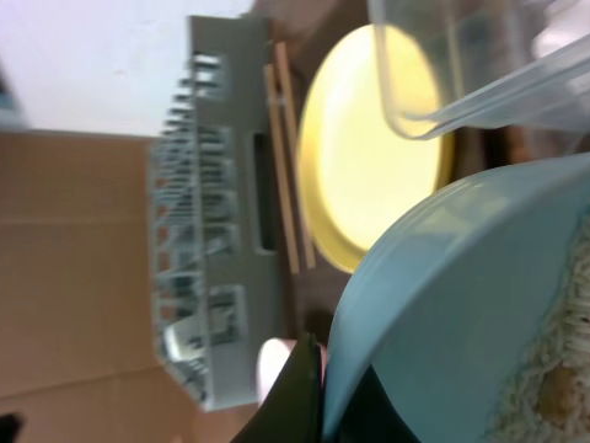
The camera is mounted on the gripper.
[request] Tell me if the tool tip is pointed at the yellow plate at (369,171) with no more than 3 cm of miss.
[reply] No
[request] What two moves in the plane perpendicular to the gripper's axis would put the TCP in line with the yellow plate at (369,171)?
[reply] 3.5 cm right and 2.5 cm down
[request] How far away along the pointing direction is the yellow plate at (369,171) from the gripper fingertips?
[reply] 23.1 cm
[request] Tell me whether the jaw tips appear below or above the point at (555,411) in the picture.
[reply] Above
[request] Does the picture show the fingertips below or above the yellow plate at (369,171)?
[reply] Below
